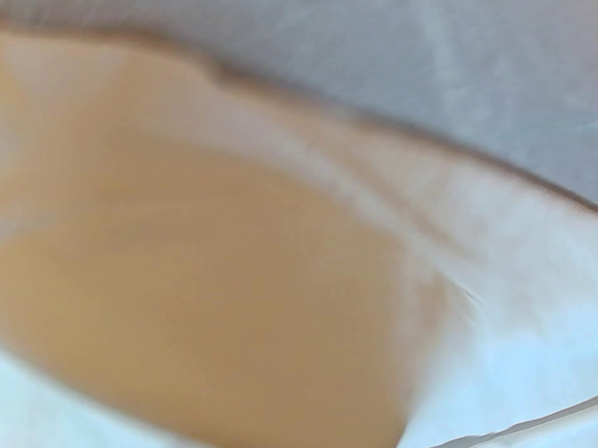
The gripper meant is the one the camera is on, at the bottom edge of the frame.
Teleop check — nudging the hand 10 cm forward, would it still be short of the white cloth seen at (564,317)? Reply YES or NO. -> YES.
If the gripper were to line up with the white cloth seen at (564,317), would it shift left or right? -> That's right.
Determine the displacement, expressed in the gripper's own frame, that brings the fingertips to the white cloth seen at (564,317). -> Move the gripper 17.9 cm right, 10.0 cm down and 17.0 cm forward.
